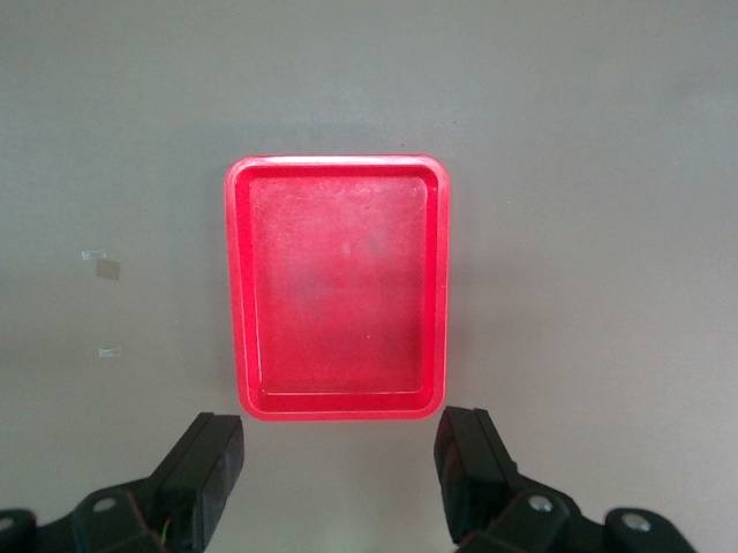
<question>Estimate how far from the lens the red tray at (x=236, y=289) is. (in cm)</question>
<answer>54.9 centimetres.</answer>
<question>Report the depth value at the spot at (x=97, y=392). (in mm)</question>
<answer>599 millimetres.</answer>
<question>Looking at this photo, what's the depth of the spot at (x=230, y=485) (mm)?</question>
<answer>151 millimetres.</answer>
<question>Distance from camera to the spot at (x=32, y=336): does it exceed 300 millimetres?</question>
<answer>Yes.</answer>
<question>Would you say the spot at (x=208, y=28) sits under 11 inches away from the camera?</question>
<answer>No.</answer>
